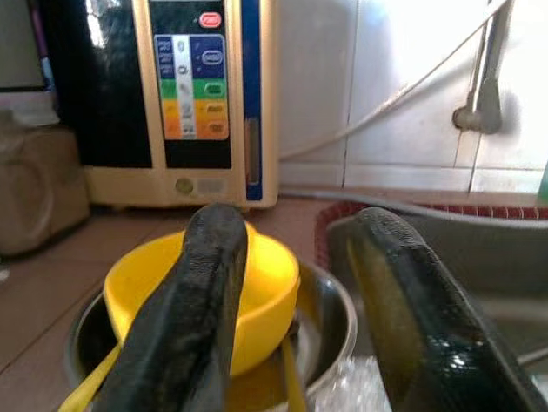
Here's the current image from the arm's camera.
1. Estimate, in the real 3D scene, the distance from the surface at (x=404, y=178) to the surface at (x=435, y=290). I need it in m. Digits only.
0.506
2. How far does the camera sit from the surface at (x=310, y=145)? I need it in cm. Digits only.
52.5
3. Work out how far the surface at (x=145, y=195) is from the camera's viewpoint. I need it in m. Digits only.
0.390
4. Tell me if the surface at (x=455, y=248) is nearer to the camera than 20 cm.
no
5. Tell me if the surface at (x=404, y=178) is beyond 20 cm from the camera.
yes
